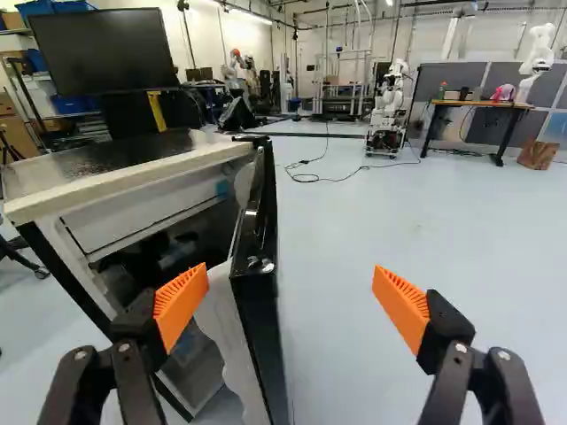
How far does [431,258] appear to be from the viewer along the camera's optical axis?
52.12 inches

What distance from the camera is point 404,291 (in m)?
0.14

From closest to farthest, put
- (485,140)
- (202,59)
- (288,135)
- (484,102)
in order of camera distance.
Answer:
(484,102) → (485,140) → (288,135) → (202,59)

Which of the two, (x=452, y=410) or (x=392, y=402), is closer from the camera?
(x=452, y=410)

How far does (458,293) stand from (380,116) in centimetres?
254.0

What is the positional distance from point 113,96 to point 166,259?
3597 mm

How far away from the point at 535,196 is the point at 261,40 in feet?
28.92

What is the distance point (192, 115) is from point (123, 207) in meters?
4.42

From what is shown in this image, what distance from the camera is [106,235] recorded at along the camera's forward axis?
396 millimetres

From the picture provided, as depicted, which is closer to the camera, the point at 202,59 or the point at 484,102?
the point at 484,102

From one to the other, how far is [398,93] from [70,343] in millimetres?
3460

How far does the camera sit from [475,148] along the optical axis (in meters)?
3.23

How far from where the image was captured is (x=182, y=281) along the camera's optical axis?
149mm

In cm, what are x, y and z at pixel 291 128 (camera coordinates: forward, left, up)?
(530.3, 3.0, 240.5)

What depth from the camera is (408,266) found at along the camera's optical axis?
4.143ft

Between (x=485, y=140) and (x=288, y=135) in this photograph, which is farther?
(x=288, y=135)

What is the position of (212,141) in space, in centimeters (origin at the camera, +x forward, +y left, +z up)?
(53.8, 20.8, 21.3)

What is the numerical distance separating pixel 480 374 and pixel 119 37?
3350 mm

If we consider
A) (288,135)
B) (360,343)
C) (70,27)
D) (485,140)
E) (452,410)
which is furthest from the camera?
(288,135)

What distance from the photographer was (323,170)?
108.25 inches

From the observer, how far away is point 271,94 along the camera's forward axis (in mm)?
8023

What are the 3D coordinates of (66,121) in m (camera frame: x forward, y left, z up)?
(3.344, 3.764, 1.712)

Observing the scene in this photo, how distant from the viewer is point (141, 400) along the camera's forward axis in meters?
0.08
